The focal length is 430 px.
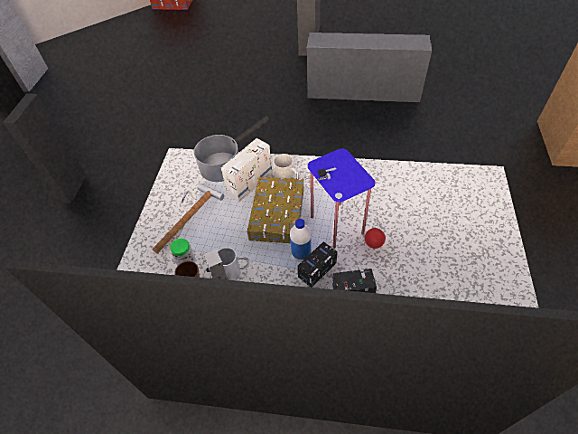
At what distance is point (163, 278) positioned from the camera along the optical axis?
93.1cm

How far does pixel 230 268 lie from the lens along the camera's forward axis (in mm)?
1335

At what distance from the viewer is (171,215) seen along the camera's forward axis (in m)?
1.579

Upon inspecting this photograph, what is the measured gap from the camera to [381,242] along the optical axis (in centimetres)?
140.8

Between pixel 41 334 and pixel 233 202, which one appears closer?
pixel 233 202

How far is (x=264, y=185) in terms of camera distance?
1571 mm

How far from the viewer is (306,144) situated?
8.906 feet

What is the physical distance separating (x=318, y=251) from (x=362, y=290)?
187 millimetres

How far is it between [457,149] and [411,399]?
1.734 m

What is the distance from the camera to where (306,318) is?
978mm

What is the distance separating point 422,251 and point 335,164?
424 mm

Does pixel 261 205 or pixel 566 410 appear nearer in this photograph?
pixel 261 205

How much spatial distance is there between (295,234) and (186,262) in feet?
1.162

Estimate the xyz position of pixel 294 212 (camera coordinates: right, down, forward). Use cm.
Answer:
(2.0, -1.7, 148.8)

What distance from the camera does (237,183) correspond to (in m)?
1.533

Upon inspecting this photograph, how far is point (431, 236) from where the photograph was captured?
146.8cm

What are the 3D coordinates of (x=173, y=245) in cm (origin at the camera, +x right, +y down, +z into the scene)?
(-37.1, 9.2, 137.5)

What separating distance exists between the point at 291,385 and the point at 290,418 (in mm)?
417

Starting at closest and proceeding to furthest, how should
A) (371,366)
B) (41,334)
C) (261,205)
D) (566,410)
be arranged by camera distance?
(371,366), (261,205), (566,410), (41,334)

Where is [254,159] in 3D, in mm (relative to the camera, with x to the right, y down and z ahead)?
(-125, -207, 1539)

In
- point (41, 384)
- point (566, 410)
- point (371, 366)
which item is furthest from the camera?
point (41, 384)

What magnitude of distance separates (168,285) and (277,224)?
0.585m
